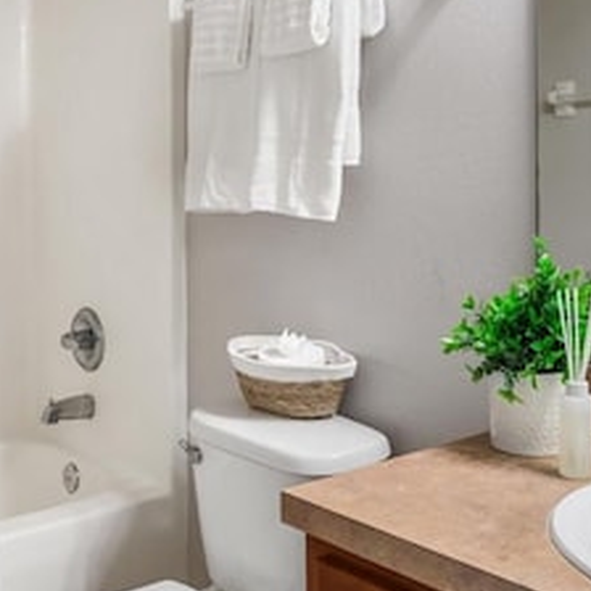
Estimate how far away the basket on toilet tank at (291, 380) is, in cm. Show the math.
Opposite edges: (225, 345), (355, 373)
Actual span ≈ 27.1 cm
Span in pixels = sqrt((355 - 225)^2 + (373 - 345)^2) = 133 px
Focal length ≈ 910 px
Distance from the camera = focal length * actual span / span in pixels = 910 * 27.1 / 133 = 185.4 cm
